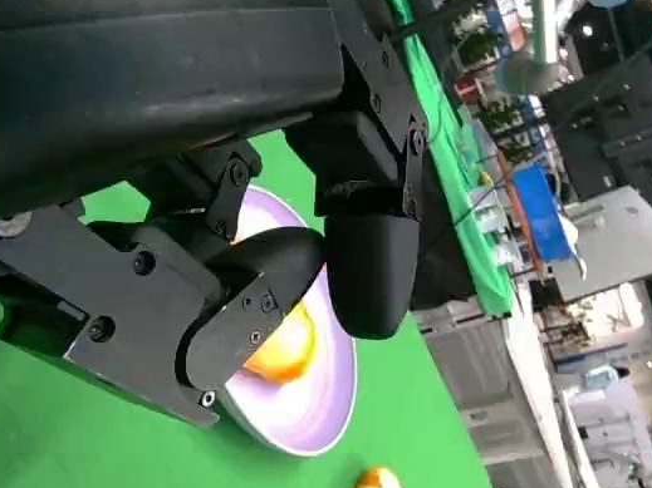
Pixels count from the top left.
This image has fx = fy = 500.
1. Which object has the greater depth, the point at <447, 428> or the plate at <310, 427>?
The point at <447, 428>
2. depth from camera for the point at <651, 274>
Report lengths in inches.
Around 49.4 inches
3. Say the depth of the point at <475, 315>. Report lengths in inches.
Around 45.7 inches
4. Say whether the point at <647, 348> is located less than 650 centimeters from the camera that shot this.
Yes
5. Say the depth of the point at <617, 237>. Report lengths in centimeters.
Around 144.5 centimeters
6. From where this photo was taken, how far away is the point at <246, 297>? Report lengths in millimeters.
Around 114 millimeters
